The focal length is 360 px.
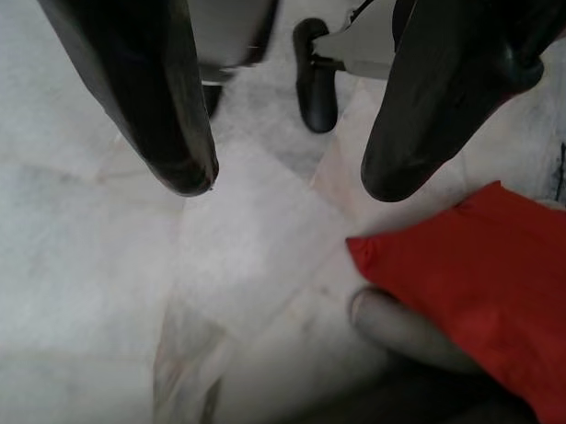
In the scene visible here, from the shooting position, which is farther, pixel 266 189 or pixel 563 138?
pixel 563 138

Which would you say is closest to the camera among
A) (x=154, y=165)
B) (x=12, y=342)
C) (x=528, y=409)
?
(x=154, y=165)

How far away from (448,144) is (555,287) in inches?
18.75

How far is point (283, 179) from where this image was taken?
2.119 ft

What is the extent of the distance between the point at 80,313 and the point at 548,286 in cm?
66.2

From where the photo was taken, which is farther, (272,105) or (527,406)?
(272,105)

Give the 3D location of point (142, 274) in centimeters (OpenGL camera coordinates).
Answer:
(-23.0, -10.3, -60.0)

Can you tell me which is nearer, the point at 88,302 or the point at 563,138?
the point at 88,302

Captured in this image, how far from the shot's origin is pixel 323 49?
55.5cm

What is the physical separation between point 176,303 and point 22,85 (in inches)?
15.88

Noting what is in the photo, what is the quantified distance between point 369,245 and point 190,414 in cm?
43.3

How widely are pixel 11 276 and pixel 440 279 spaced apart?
2.077ft

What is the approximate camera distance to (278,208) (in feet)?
2.130

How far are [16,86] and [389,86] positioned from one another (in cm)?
62.6

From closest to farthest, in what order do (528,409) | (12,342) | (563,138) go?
(528,409) → (12,342) → (563,138)

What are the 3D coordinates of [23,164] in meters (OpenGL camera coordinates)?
(-0.386, 0.071, -0.542)

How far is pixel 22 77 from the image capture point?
1.737 ft

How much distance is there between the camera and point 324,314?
694mm

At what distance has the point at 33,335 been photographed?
56.6 cm

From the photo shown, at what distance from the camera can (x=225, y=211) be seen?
62.5 cm

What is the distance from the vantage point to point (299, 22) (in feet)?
2.037

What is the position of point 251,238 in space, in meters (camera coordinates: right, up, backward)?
(-0.054, -0.047, -0.642)

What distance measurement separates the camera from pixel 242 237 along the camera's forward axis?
0.638m
